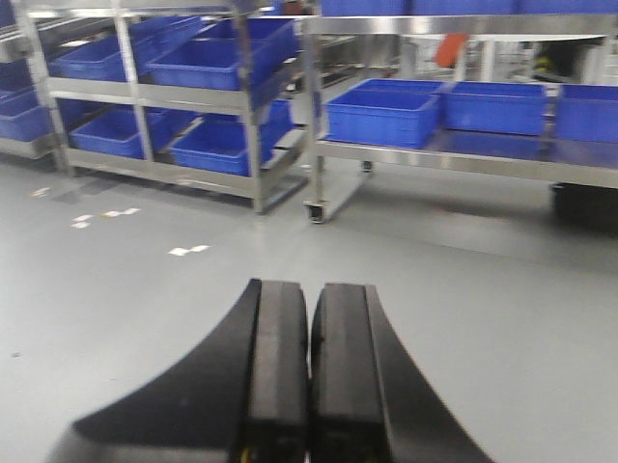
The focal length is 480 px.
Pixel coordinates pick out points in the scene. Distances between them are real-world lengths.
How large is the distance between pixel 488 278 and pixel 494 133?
69.8 cm

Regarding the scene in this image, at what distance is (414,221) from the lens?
6.908ft

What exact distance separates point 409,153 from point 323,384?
187.9cm

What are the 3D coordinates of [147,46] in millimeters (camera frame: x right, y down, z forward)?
(-828, -903, 2646)

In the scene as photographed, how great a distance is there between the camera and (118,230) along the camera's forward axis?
7.050ft

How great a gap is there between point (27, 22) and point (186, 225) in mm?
1426

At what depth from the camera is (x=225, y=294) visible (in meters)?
1.67

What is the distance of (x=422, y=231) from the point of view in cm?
201.1

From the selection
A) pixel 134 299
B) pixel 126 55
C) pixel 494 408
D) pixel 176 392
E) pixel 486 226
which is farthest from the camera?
pixel 126 55

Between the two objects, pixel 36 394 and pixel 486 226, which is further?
pixel 486 226

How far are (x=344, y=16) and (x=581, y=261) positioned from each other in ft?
4.16

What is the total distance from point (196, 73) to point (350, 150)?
2.653 feet

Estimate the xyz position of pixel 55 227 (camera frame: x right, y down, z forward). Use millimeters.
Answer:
(-1116, 78, 2215)

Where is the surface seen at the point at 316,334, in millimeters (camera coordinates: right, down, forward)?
(4, 27, 102)

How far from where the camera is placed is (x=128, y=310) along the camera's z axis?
1631 mm

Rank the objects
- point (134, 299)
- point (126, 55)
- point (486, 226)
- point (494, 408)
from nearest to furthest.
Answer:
point (494, 408) → point (134, 299) → point (486, 226) → point (126, 55)

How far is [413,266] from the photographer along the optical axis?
5.847ft

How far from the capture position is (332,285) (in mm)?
117

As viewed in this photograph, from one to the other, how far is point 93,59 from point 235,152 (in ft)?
3.18

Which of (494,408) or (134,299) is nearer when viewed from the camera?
(494,408)

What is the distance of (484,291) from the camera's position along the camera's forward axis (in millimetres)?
1630

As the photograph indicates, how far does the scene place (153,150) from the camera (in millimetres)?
2504

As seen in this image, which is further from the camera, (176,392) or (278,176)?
(278,176)
